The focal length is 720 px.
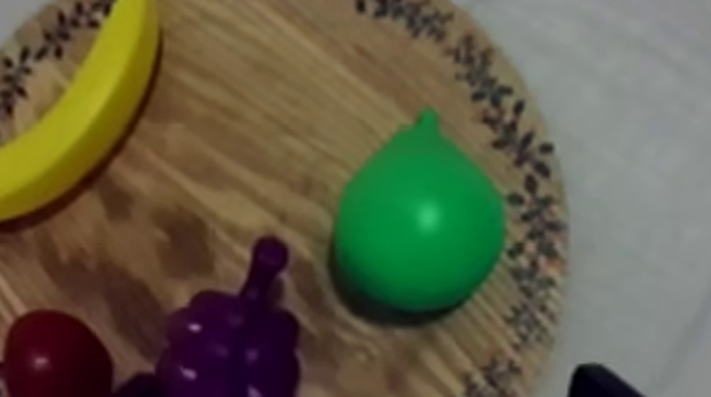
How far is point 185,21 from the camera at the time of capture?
1.213 feet

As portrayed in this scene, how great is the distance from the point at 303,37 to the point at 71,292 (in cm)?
17.5

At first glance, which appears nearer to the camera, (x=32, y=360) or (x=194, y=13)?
(x=32, y=360)

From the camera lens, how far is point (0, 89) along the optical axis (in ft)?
1.164

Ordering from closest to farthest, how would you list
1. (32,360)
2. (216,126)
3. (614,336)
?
(32,360)
(614,336)
(216,126)

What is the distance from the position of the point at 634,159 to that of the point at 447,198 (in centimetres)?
12.8

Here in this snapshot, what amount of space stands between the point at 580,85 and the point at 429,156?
0.403 feet

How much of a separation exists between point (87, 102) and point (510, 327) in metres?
0.221

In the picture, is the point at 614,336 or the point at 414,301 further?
the point at 614,336

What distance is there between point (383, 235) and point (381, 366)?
0.071 meters

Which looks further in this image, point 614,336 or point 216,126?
point 216,126

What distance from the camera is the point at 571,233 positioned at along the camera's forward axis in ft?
1.086

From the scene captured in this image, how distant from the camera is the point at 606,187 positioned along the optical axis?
33.8cm

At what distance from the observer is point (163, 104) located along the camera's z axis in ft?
1.174

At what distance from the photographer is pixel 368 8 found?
36.5cm

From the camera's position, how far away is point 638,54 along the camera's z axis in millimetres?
362

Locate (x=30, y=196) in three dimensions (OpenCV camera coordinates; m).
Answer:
(-0.155, -0.003, 0.316)

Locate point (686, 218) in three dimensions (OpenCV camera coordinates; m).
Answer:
(0.165, 0.008, 0.331)

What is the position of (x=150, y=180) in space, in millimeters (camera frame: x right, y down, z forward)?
(-102, -10, 345)

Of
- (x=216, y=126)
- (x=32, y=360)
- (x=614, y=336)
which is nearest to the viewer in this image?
(x=32, y=360)

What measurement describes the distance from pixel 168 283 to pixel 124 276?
2.3cm

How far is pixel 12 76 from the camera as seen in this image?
14.07 inches

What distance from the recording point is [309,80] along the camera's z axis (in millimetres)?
359
